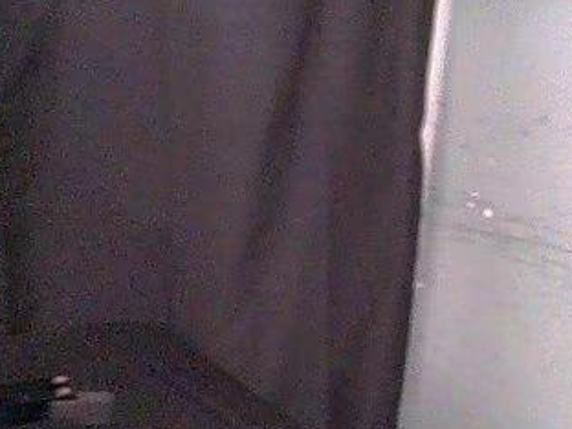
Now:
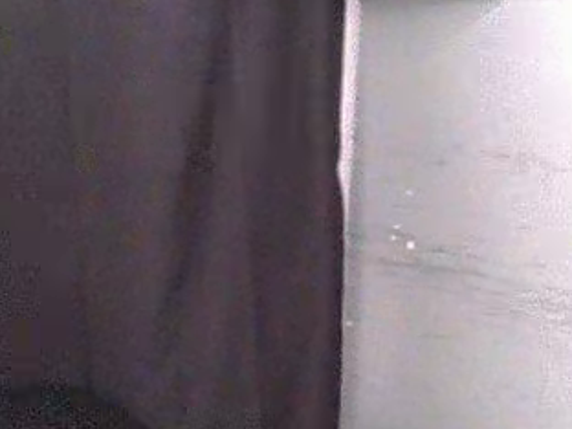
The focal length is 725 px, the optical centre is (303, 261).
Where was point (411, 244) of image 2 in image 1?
[488, 213]
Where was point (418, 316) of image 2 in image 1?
[491, 284]
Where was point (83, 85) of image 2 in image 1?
[180, 40]
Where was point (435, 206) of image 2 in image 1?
[516, 177]
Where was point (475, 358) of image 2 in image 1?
[545, 329]
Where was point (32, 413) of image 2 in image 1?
[117, 350]
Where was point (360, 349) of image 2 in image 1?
[429, 312]
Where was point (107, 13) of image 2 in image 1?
out of view
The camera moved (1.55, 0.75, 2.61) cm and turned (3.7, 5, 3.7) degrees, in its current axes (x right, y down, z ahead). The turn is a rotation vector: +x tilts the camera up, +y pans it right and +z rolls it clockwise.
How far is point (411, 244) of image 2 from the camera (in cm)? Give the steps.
Match in image 1: (488, 213)
Lens distortion: small
Corrected for the turn = (488, 213) rotated by (-3.7, -5, -3.7) degrees = (420, 251)
Shift in x = 420 - 411 = 9 px, too small to triangulate
Depth: about 84.5 cm
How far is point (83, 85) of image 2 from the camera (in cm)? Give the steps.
Match in image 1: (180, 40)
Lens distortion: small
Corrected for the turn = (180, 40) rotated by (-3.7, -5, -3.7) degrees = (104, 97)
Shift in x = 104 - 83 = 21 px
Pixels from centre = 104 - 303 = -199 px
Depth = (focal length * move right - pixels from centre * move ahead) / shift = (725 * 1.55 - (-199) * 2.61) / 21 = (1123.75 - (-519.39)) / 21 = 1643.14 / 21 = 78.2 cm
